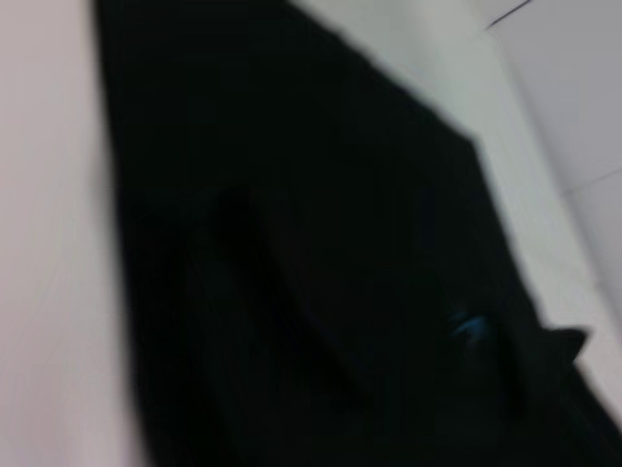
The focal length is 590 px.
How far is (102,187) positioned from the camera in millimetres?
248

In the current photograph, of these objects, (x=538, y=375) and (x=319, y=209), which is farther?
(x=538, y=375)

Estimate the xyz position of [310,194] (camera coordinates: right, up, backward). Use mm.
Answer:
(4, 27, -370)

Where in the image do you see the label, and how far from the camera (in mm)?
(466,326), 462 mm

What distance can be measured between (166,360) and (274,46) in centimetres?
26.2

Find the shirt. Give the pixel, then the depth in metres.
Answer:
(321,264), 0.345 metres

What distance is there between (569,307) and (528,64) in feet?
1.730

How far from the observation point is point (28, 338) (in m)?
0.199

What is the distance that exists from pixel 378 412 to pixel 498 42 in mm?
948

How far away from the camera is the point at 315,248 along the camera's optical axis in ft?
1.138

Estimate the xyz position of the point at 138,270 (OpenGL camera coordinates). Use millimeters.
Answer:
(-68, -14, -243)

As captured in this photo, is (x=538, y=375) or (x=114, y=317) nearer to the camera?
(x=114, y=317)

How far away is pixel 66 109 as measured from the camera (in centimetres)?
25.2

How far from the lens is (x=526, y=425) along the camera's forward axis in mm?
464

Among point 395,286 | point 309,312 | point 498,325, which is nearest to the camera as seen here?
point 309,312

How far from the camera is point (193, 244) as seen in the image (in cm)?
27.2

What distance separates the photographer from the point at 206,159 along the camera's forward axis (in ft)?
1.003

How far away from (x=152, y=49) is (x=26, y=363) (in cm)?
18.3

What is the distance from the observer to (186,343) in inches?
9.62
